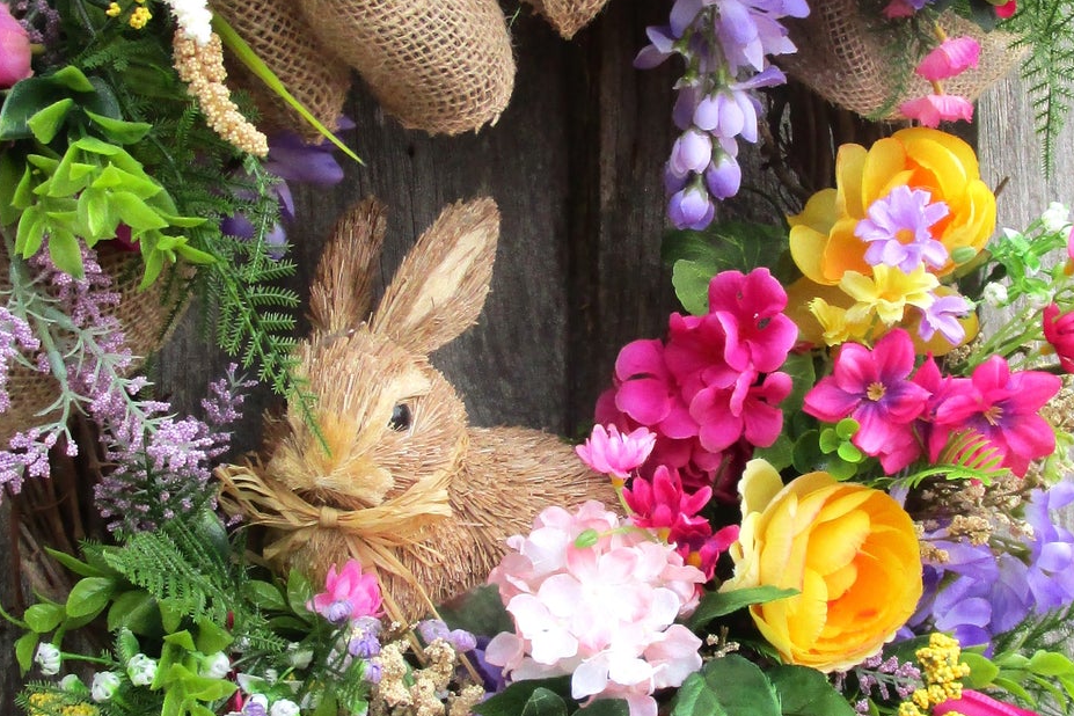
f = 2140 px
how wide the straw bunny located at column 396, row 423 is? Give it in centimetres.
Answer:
10.3 centimetres
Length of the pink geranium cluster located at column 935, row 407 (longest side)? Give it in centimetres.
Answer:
8.3 centimetres
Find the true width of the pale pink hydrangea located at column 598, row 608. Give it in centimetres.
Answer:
7.0 centimetres
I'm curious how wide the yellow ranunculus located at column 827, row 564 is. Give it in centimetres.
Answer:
5.9 centimetres
